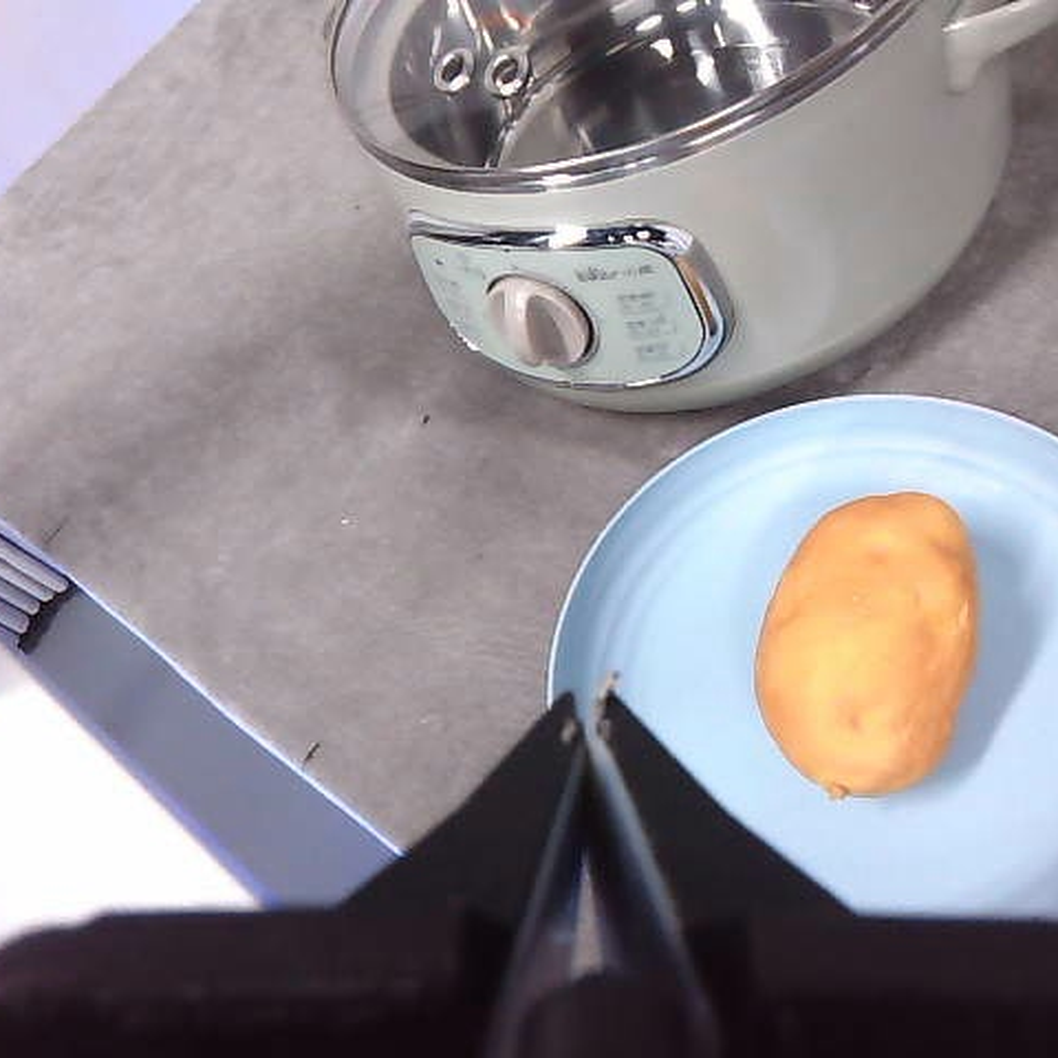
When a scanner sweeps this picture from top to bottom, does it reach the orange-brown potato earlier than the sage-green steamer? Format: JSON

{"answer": "no"}

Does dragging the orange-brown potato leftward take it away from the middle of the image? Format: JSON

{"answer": "no"}

